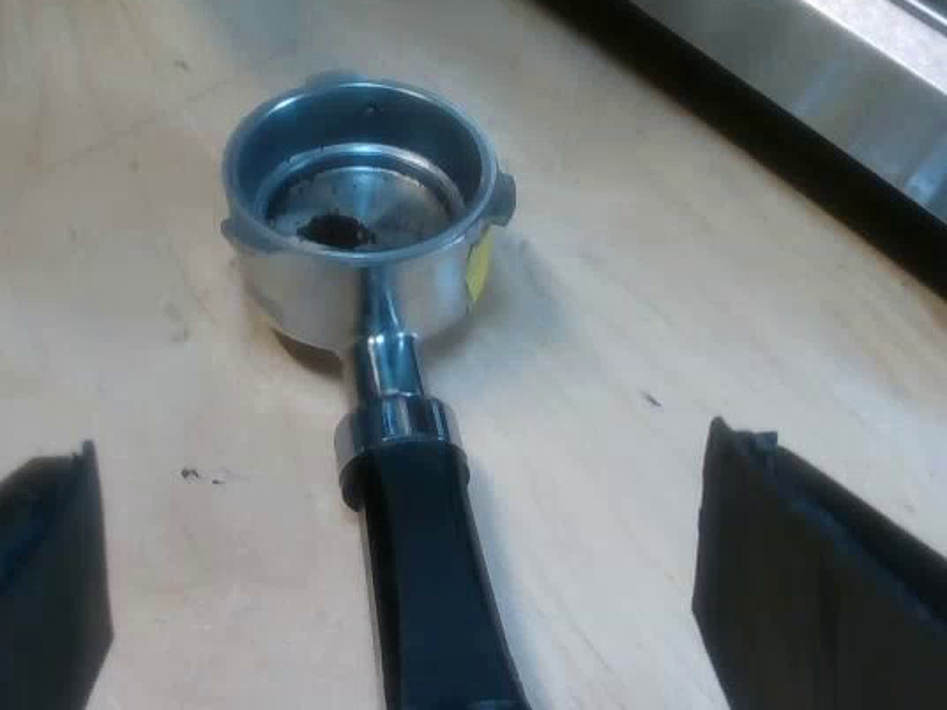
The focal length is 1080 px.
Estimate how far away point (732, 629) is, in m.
0.105
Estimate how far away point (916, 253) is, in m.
0.281
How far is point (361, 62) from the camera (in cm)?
31.4
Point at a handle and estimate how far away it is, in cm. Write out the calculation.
Location: (446, 657)
Edges: (375, 593), (484, 571)
Size in pixels = √((484 − 375)² + (593 − 571)²) = 111 px
Actual size ≈ 2.0 cm
Distance = focal length × actual size / size in pixels = 1080 × 2.0 / 111 = 19.5 cm
